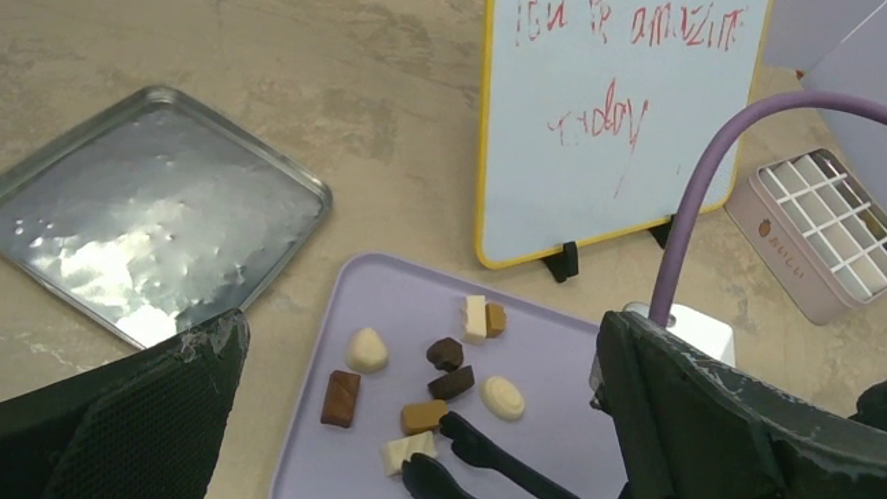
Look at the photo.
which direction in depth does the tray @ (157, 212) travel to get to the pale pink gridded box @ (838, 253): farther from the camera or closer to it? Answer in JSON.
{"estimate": "farther"}
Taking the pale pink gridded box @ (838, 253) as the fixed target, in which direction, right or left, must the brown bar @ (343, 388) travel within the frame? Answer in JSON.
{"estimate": "right"}
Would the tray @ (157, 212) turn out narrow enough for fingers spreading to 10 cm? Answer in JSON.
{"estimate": false}
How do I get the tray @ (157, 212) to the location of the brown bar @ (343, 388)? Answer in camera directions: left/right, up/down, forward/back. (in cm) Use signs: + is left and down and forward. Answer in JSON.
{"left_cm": -14.5, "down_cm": 12.1, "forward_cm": -3.2}
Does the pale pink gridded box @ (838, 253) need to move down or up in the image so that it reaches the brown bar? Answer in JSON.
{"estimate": "down"}
